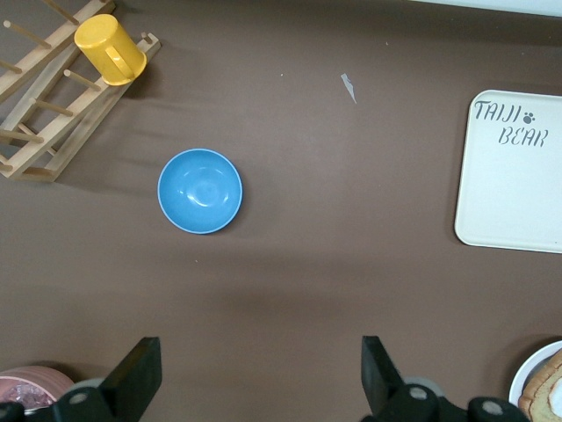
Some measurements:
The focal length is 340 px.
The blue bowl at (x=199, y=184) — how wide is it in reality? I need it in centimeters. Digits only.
13.3
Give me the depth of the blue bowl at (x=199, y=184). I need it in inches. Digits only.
22.5
